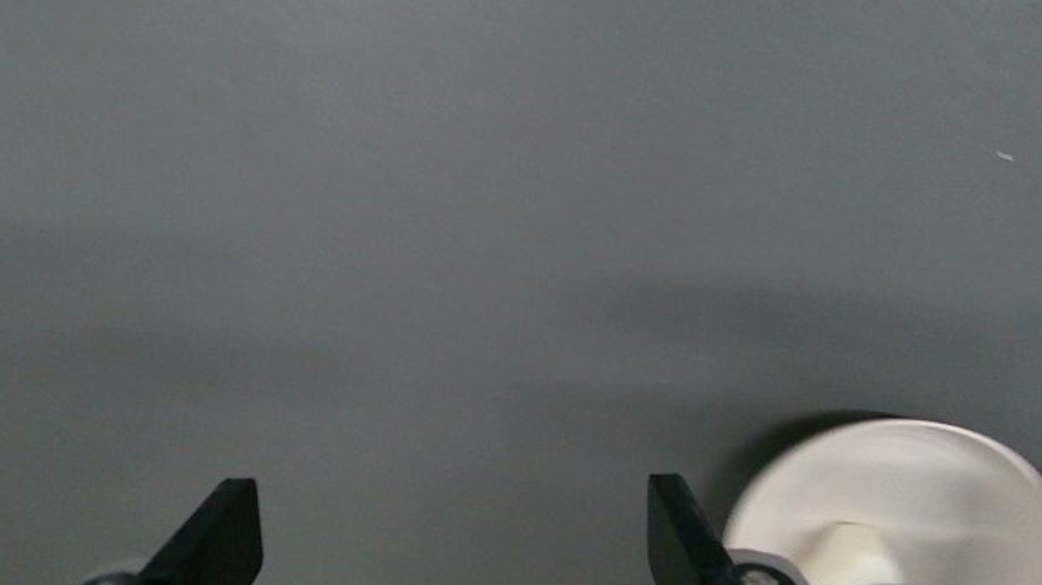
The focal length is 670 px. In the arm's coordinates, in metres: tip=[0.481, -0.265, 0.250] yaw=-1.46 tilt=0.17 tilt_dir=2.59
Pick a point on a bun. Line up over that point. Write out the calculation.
Bun: at (850, 549)
Spot straight below the gripper: (523, 278)
Gap right in the picture ≈ 0.207 m
Gap up in the picture ≈ -0.173 m
Picture right, in the arm's axes = (cos(yaw), sin(yaw)) = (cos(-1.46), sin(-1.46)) = (0.111, -0.994)
Picture up, in the arm's axes = (-sin(yaw), cos(yaw)) = (0.994, 0.111)
Move = gap right × picture right + gap up × picture up = 0.207 × (0.111, -0.994) + (-0.173) × (0.994, 0.111) = (-0.149, -0.225) m
New position = tip + move = (0.481, -0.265) + (-0.149, -0.225) = (0.332, -0.490) m
Length of the move = √((-0.149)² + (-0.225)²) = 0.270 m
Lined up before moving (within 0.02 m)? 0.270 ≥ 0.02, so no
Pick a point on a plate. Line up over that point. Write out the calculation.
Plate: at (932, 477)
Spot straight below the gripper: (523, 278)
Gap right in the picture ≈ 0.257 m
Gap up in the picture ≈ -0.127 m
Picture right, in the arm's axes = (cos(yaw), sin(yaw)) = (cos(-1.46), sin(-1.46)) = (0.111, -0.994)
Picture up, in the arm's axes = (-sin(yaw), cos(yaw)) = (0.994, 0.111)
Move = gap right × picture right + gap up × picture up = 0.257 × (0.111, -0.994) + (-0.127) × (0.994, 0.111) = (-0.098, -0.270) m
New position = tip + move = (0.481, -0.265) + (-0.098, -0.270) = (0.383, -0.535) m
Length of the move = √((-0.098)² + (-0.270)²) = 0.287 m
Lined up before moving (within 0.02 m)? 0.287 ≥ 0.02, so no
